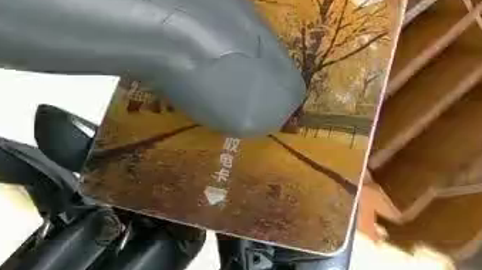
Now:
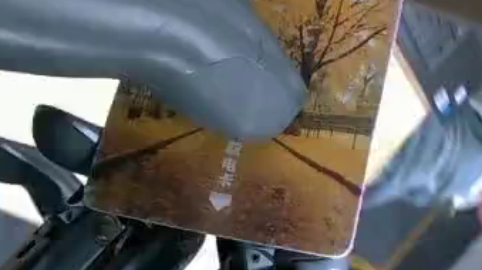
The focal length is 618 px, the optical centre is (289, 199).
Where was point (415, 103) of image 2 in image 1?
out of view
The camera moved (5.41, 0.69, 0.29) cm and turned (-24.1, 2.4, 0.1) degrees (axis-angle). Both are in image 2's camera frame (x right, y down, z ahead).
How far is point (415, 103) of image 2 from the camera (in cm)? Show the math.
In image 1: out of view, so can't triangulate
Depth by eye: about 65.6 cm
